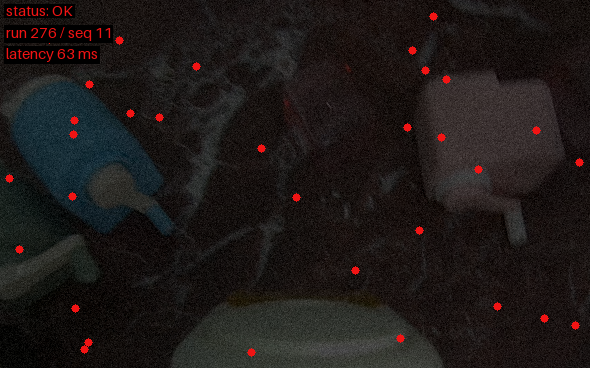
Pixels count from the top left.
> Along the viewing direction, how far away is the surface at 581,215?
32.0 cm
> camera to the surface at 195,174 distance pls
35.0 cm
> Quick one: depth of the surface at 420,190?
33.6 cm
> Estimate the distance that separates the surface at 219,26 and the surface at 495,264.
28.1 cm
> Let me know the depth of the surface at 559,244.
31.3 cm
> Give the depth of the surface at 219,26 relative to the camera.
40.3 cm
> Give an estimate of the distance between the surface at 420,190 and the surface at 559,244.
9.8 cm
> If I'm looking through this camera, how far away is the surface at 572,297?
29.8 cm
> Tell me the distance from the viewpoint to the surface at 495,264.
31.1 cm
